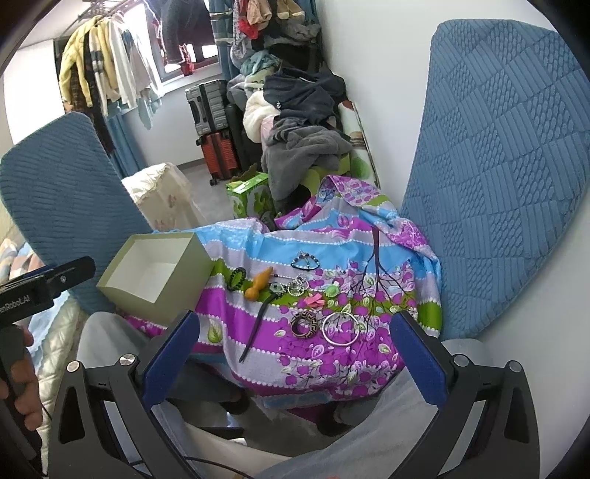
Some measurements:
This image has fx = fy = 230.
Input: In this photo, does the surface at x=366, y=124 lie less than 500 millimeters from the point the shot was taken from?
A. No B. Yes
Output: A
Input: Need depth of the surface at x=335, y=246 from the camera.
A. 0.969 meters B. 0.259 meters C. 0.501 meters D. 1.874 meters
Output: C
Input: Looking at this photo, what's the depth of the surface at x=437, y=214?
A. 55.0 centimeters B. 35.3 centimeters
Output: B
